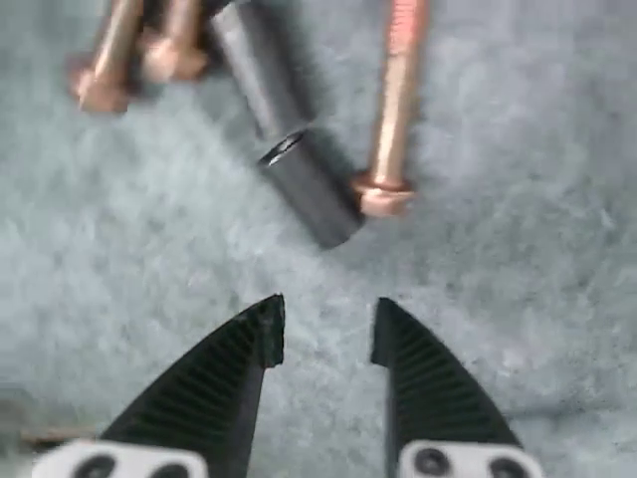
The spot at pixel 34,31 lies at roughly 5.1 inches from the camera.
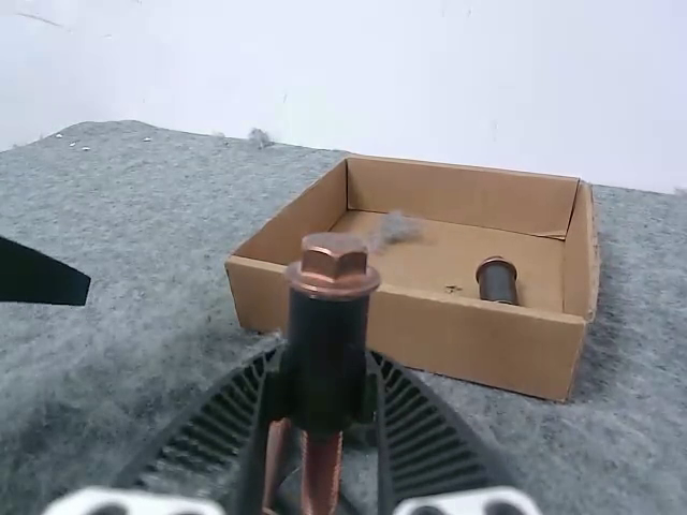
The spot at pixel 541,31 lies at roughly 13.9 inches from the camera.
